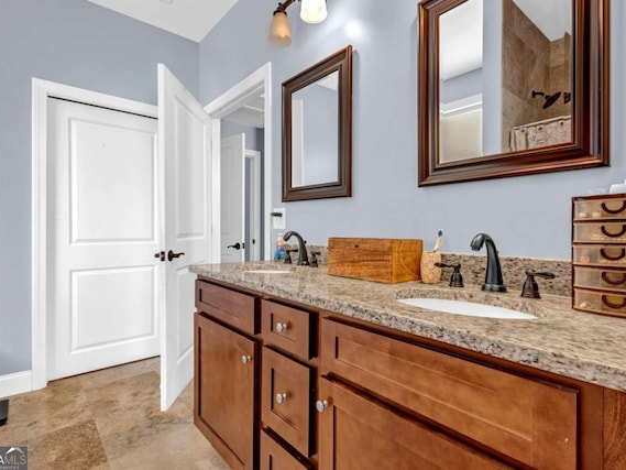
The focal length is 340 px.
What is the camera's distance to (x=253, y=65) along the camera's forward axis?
2259 mm

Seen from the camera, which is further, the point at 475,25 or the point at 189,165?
the point at 189,165

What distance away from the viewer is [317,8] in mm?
1517

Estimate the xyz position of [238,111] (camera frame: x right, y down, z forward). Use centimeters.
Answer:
(-84, -138, 377)

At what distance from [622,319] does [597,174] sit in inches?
16.2

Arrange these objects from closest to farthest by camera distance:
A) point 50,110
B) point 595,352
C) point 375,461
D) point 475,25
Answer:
1. point 595,352
2. point 375,461
3. point 475,25
4. point 50,110

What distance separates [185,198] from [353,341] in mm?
1788

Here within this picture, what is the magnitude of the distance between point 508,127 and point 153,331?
112 inches

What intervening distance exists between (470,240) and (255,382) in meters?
0.88

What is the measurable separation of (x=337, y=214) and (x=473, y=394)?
3.81ft

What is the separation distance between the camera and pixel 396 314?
0.71 meters

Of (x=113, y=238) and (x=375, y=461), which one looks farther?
(x=113, y=238)

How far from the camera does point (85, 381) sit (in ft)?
7.67

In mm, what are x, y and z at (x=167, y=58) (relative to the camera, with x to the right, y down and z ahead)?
(-1197, -1449, 2761)

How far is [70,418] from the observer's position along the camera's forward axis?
1.85 m

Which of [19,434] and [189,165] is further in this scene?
[189,165]

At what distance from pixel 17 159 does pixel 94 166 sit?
439mm

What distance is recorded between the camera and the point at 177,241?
211 centimetres

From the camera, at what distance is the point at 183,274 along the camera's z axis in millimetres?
2230

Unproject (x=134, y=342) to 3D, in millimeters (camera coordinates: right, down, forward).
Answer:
(-1429, 863, 2684)

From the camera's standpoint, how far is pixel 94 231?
8.18 ft

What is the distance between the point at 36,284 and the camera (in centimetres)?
220

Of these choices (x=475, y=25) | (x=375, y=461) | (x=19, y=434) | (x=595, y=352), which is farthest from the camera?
(x=19, y=434)
